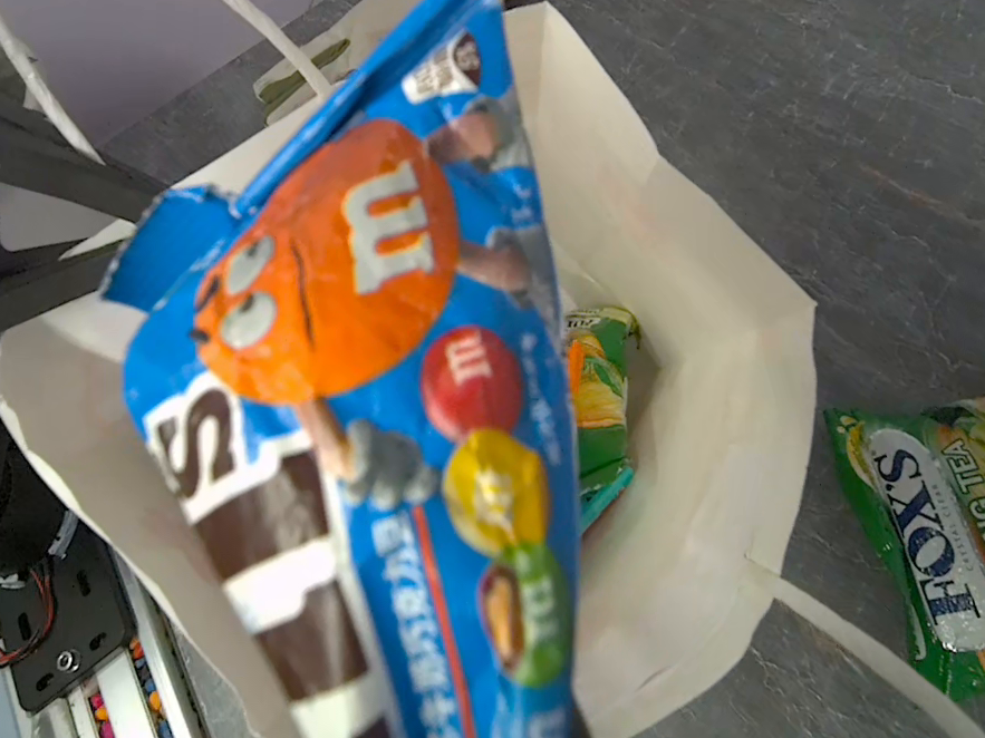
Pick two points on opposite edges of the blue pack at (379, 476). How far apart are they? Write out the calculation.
Physical size: about 3.8 cm
Opposite edges: (184, 512), (574, 442)
Apparent size = sqrt((574 - 184)^2 + (512 - 442)^2) = 396 px
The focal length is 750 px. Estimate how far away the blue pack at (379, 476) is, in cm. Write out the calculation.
Depth = focal length * physical size / apparent size = 750 * 3.8 / 396 = 7.2 cm
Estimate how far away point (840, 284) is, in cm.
46.2
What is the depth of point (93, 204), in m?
0.207
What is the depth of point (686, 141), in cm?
53.1
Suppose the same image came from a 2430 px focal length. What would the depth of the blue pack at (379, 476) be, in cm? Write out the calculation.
Depth = focal length * physical size / apparent size = 2430 * 3.8 / 396 = 23.3 cm
